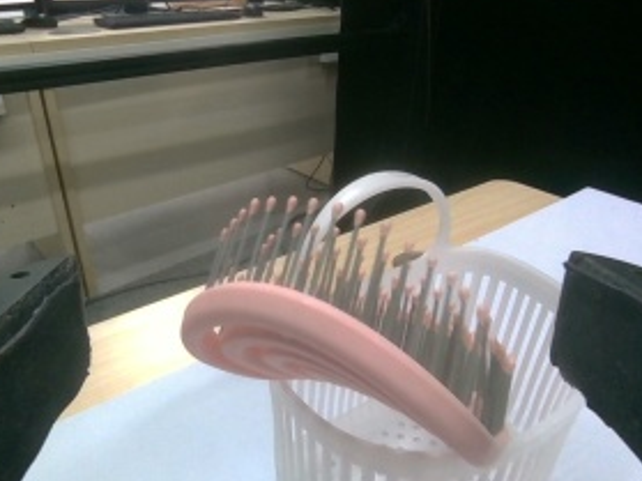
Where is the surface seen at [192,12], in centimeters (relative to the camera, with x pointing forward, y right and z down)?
(146.9, -39.2, -69.0)

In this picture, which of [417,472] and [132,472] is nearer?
[417,472]

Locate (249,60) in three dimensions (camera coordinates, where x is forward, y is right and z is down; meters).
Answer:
(1.049, -0.154, -0.382)

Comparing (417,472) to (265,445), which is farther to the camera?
(265,445)

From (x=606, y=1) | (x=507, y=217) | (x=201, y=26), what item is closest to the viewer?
(x=507, y=217)

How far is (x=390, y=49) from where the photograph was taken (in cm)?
131.1

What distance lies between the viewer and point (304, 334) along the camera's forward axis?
0.286 ft

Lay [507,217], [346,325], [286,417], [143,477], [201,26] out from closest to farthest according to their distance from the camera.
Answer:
[346,325]
[286,417]
[143,477]
[507,217]
[201,26]

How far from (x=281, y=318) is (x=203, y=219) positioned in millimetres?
1703

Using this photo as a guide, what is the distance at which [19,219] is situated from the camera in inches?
46.74

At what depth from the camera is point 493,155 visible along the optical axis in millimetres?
1192

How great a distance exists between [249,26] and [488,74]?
25.29 inches

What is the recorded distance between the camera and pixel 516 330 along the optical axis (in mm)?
247

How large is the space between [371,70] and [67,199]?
869 millimetres

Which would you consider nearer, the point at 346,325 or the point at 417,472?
the point at 346,325

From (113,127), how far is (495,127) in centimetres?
94.6

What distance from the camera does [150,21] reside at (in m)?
1.305

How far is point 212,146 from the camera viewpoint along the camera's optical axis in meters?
1.483

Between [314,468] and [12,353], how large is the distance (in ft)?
0.457

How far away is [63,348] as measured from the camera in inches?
3.09

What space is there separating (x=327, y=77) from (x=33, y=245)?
1096 millimetres

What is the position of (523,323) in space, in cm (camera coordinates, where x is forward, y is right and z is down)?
(24.3, 9.3, 3.9)

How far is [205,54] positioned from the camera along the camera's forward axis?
98.3 cm
